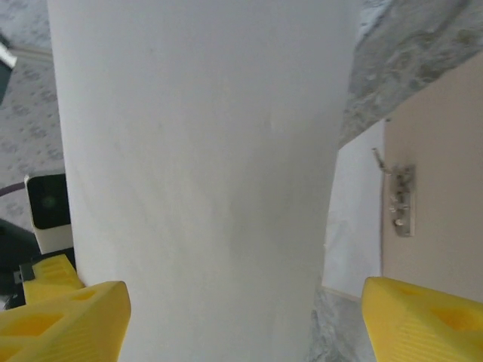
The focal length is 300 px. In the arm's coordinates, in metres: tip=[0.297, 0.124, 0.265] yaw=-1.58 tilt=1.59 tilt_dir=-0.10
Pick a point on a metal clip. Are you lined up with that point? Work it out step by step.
Metal clip: at (401, 175)
Spot straight below the gripper: right of the picture
Error right in the picture: about -0.022 m
Error up in the picture: about 0.321 m
Picture right, in the arm's axes = (cos(yaw), sin(yaw)) = (cos(-1.58), sin(-1.58)) = (-0.009, -1.000)
Picture up, in the arm's axes = (-sin(yaw), cos(yaw)) = (1.000, -0.009)
Move = error right * picture right + error up * picture up = -0.022 * (-0.009, -1.000) + 0.321 * (1.000, -0.009) = (0.321, 0.019) m
New position = tip + move = (0.297, 0.124) + (0.321, 0.019) = (0.618, 0.143) m
Distance to move = sqrt(0.321^2 + 0.019^2) = 0.322 m
Lined up (within 0.02 m)? 0.322 >= 0.02, so no
